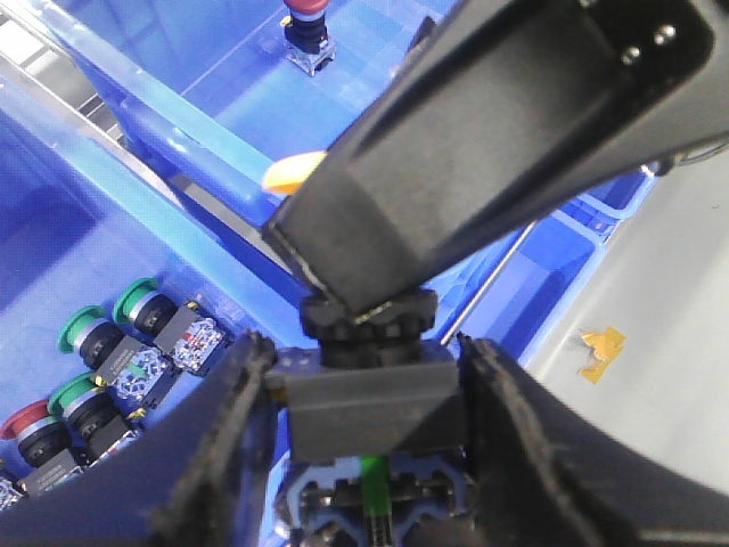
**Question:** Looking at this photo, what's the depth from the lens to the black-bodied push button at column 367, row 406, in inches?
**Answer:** That's 4.0 inches.

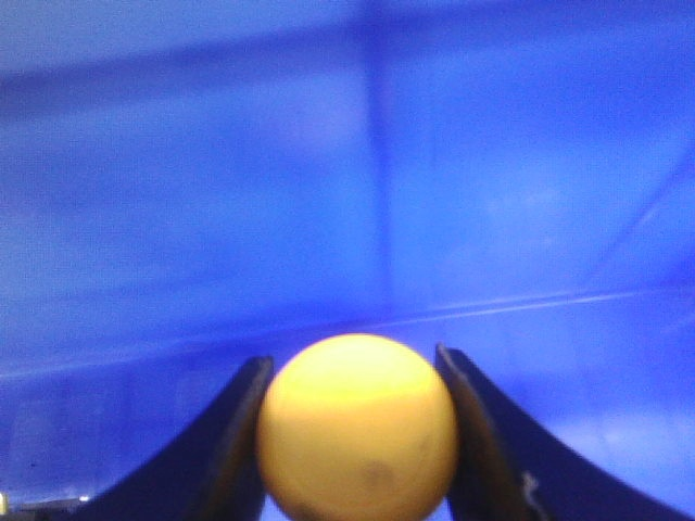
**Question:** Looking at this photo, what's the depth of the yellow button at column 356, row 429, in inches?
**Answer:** That's 3.7 inches.

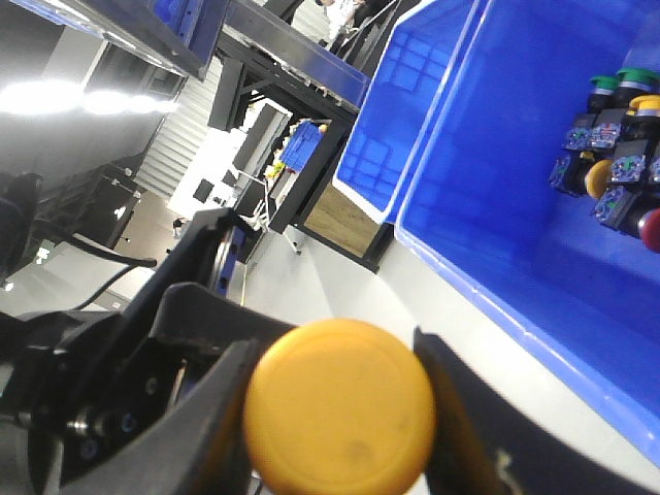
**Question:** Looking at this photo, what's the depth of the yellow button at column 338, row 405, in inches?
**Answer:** That's 3.6 inches.

